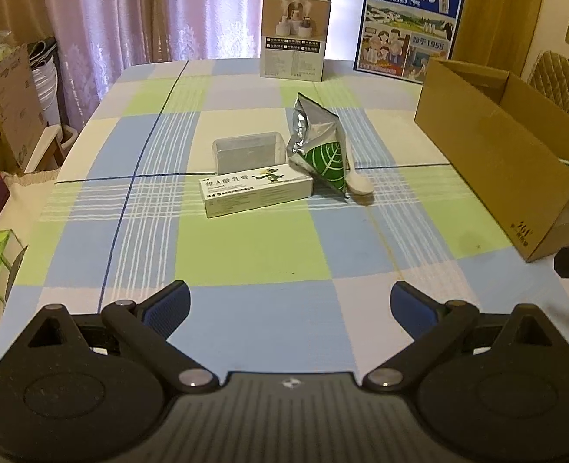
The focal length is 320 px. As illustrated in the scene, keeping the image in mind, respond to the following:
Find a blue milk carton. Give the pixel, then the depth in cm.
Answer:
(412,23), 57.2 cm

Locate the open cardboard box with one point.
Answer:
[493,160]

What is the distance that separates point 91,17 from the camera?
105.6 cm

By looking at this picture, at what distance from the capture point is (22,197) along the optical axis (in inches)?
27.61

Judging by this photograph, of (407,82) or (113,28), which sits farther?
(113,28)

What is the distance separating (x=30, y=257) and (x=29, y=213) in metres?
0.54

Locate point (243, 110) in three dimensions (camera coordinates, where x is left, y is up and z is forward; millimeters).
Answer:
(71, 203, 520)

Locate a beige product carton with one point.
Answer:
(296,36)

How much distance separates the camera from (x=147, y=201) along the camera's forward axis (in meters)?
0.36

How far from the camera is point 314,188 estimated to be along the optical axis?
15.59 inches

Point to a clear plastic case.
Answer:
[246,152]

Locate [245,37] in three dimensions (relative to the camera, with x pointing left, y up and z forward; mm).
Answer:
(196, 925, 1350)

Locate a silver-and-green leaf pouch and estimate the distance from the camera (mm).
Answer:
(319, 147), 377 mm

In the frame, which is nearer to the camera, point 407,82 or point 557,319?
point 557,319

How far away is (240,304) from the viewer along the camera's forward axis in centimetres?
28.2

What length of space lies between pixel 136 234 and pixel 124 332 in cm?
27.6

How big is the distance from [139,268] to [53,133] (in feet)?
3.93

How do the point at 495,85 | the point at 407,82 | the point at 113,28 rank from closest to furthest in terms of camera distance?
the point at 495,85, the point at 407,82, the point at 113,28

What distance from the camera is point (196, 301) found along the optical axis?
0.28 meters

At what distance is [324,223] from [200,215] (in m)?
0.14

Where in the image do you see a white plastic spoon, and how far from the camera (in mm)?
(360, 186), 383 mm

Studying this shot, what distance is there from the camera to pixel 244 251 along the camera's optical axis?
32.3cm

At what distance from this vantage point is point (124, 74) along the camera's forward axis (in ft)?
2.05
